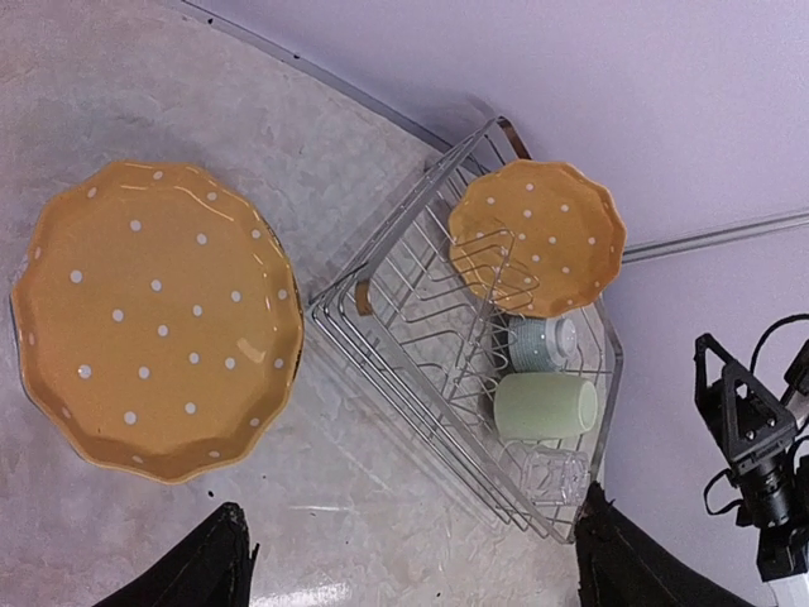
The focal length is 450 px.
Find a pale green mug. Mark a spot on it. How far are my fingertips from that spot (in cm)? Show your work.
Where the fingertips would meet: at (411, 525), depth ≈ 9.4 cm
Pale green mug: at (537, 405), depth ≈ 46.2 cm
Forward = object depth − fingertip depth = 46.2 − 9.4 = 36.8 cm
Right of the fingertips ≈ 14.2 cm
Down from the fingertips ≈ 5.8 cm
Total distance = √(forward² + right² + down²) = √(36.8² + 14.2² + 5.8²) = 39.9 cm
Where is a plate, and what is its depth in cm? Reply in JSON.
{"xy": [158, 319], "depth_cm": 24.1}
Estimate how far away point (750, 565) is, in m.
0.567
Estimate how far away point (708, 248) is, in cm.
79.2
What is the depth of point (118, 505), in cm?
23.7
